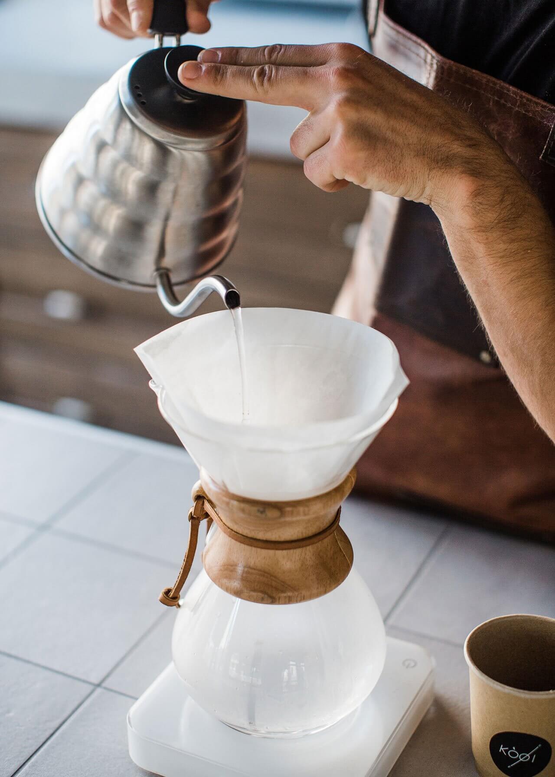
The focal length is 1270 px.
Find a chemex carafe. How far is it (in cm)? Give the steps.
Pixel: (276, 514)
Opposite edges: (272, 308), (280, 735)
Apparent size = sqrt((280 - 272)^2 + (735 - 308)^2) = 427 px
True size: about 23.3 cm
Depth = focal length * true size / apparent size = 1270 * 23.3 / 427 = 69.3 cm
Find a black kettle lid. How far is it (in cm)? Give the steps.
Pixel: (176, 96)
Opposite edges: (133, 63), (222, 126)
Apparent size = sqrt((222 - 133)^2 + (126 - 63)^2) = 109 px
True size: about 6.5 cm
Depth = focal length * true size / apparent size = 1270 * 6.5 / 109 = 75.7 cm
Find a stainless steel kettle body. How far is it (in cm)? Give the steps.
Pixel: (145, 179)
Opposite edges: (112, 282), (190, 47)
Apparent size = sqrt((190 - 112)^2 + (282 - 47)^2) = 248 px
True size: about 15.7 cm
Depth = focal length * true size / apparent size = 1270 * 15.7 / 248 = 80.4 cm
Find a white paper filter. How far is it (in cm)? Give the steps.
Pixel: (285, 396)
Opposite edges: (156, 387), (394, 406)
Apparent size = sqrt((394 - 156)^2 + (406 - 387)^2) = 239 px
True size: about 12.9 cm
Depth = focal length * true size / apparent size = 1270 * 12.9 / 239 = 68.5 cm
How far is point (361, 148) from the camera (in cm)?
73.5
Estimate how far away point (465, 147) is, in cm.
75.4
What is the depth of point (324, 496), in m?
0.670
